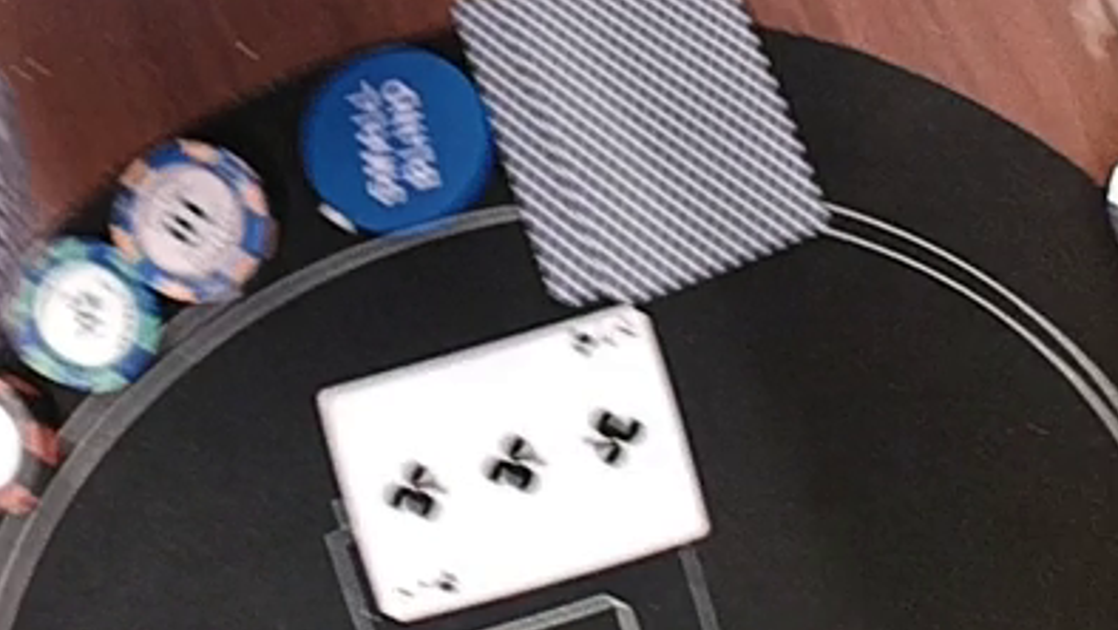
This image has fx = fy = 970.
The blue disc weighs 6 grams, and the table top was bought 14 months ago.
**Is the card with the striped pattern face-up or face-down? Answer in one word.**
face-down

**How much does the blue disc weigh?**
6 grams

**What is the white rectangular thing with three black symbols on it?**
a three of clubs playing card

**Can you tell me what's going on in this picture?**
A slightly blurry view from above of a black poker table top with a three of clubs, a card showing its striped back, a blue small blind button and some colourful chips near the edge.

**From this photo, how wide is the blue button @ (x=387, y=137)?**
4.9 centimetres or so.

